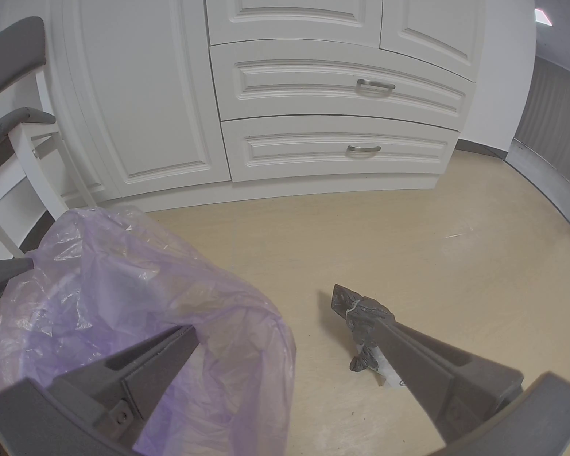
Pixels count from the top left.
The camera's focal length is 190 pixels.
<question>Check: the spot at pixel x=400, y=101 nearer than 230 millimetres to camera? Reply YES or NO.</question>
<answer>NO</answer>
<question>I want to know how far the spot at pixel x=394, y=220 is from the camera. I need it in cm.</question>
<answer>It's about 53.7 centimetres away.</answer>
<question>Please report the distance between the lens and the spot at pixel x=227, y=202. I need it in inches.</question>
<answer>It's roughly 24.2 inches from the lens.</answer>
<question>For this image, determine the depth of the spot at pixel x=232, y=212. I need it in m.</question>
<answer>The camera is 0.580 metres from the spot at pixel x=232, y=212.</answer>
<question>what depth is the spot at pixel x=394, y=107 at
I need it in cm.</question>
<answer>42.7 centimetres, roughly.</answer>
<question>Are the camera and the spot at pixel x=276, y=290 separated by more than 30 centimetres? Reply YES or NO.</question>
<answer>YES</answer>
